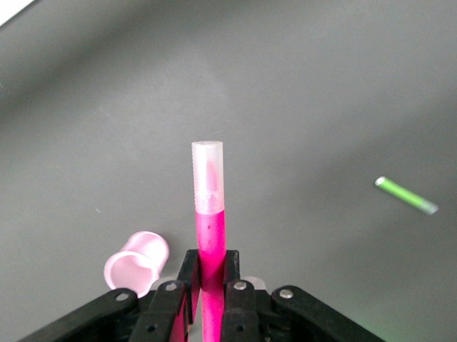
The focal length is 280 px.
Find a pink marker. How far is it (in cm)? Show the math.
Location: (208, 221)
Edge pixels: (197, 242), (225, 240)
Apparent size = sqrt((225 - 197)**2 + (242 - 240)**2) = 28 px
Physical size ~ 1.5 cm
Depth = focal length * physical size / apparent size = 280 * 1.5 / 28 = 15.0 cm
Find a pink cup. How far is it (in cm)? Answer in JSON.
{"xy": [135, 263], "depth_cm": 55.4}
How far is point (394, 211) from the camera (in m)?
0.547
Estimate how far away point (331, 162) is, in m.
0.531
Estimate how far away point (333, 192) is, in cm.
54.2
